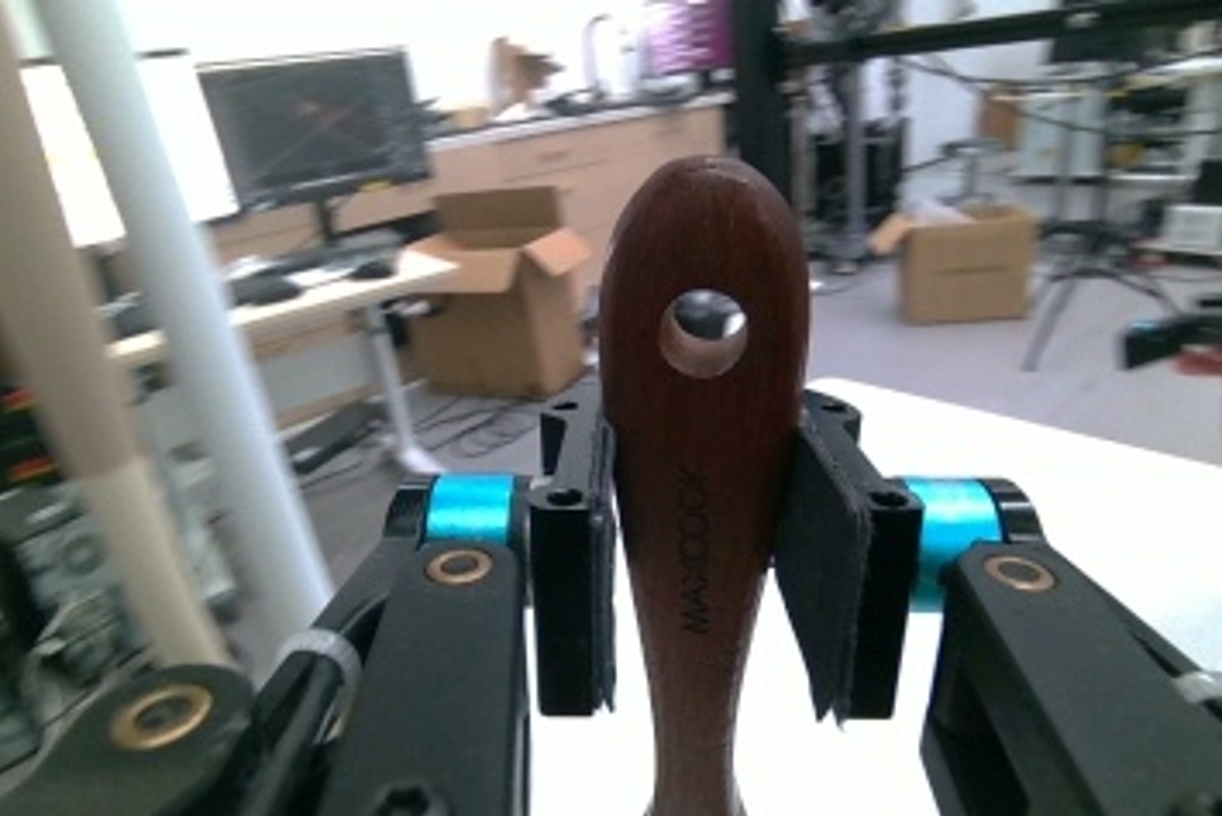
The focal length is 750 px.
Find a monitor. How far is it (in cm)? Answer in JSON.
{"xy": [318, 111], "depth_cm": 178.0}
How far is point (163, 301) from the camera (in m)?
0.19
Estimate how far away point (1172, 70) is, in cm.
320.9
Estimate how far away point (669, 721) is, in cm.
11.7
